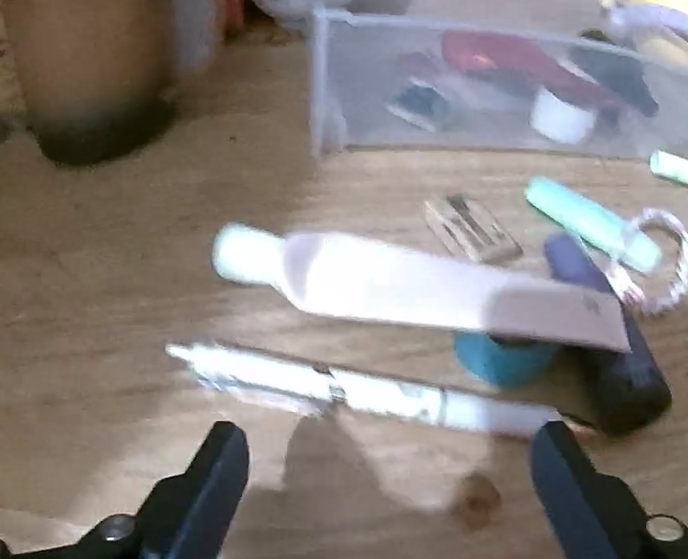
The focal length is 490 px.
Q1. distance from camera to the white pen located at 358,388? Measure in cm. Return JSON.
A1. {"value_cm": 15.0}

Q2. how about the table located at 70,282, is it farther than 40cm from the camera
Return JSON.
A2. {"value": false}

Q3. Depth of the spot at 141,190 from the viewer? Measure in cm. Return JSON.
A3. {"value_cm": 23.1}

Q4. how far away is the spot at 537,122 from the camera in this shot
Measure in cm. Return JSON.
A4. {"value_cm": 24.8}

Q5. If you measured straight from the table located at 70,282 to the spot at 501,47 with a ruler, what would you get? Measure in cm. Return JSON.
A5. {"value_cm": 22.4}

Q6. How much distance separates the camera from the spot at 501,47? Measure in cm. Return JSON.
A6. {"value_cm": 21.1}

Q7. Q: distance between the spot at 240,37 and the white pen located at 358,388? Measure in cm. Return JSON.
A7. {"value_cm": 32.8}

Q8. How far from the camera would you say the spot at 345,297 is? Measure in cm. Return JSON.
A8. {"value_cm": 16.6}

